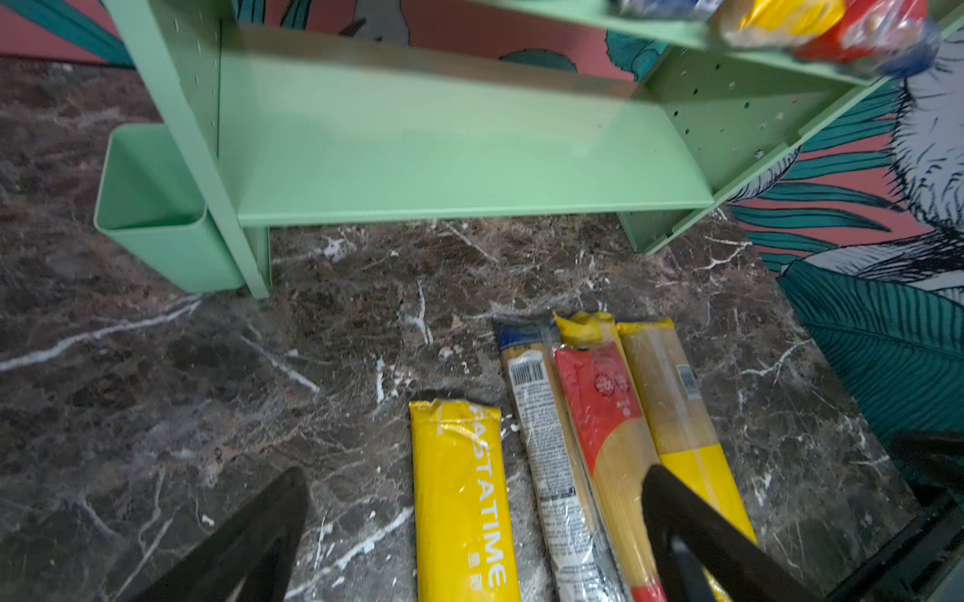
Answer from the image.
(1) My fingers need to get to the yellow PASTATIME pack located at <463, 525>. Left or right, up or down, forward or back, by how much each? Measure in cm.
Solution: The displacement from the fingertips to the yellow PASTATIME pack located at <463, 525> in the end-effector frame is 0.5 cm left, 18.9 cm down and 10.1 cm forward.
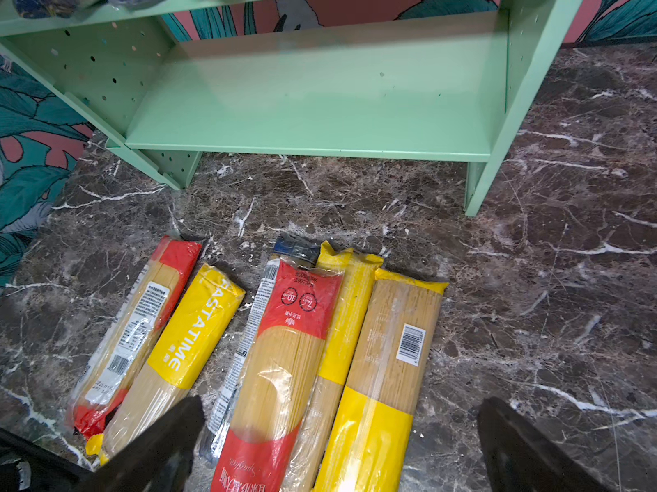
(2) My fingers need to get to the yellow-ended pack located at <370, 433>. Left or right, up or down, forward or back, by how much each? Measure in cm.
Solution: The displacement from the fingertips to the yellow-ended pack located at <370, 433> in the end-effector frame is 3.7 cm right, 20.3 cm down and 12.0 cm forward.
